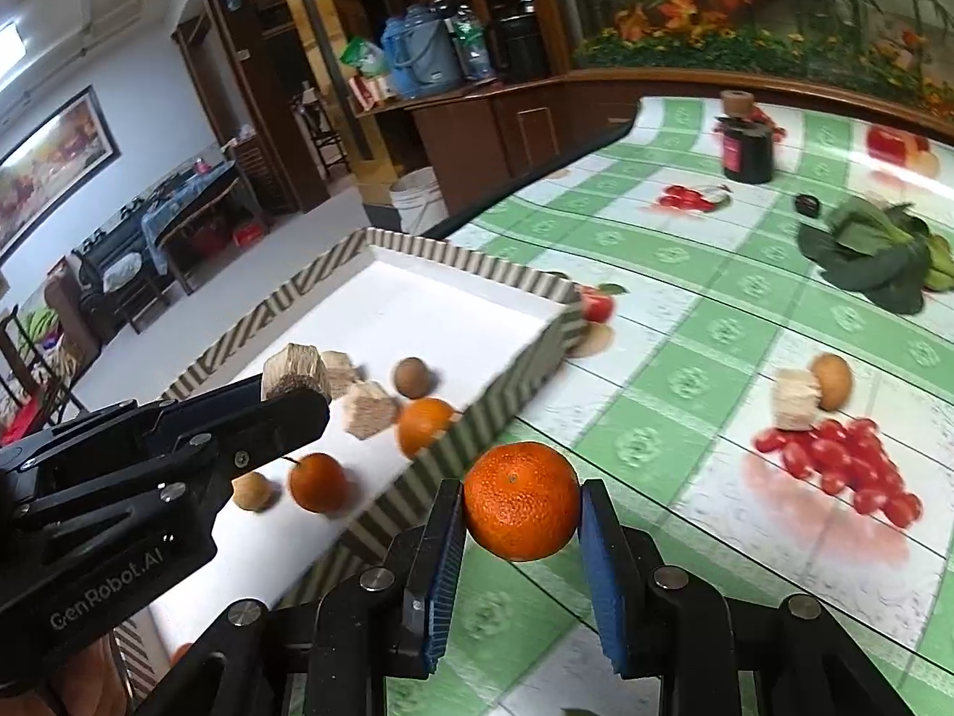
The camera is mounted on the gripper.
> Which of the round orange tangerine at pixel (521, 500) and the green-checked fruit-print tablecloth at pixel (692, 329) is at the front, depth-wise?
round orange tangerine
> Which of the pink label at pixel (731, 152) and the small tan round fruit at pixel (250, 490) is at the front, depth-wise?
small tan round fruit
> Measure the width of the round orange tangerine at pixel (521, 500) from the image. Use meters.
0.030
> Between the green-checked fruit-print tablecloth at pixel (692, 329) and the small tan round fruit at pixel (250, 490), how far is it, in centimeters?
27.2
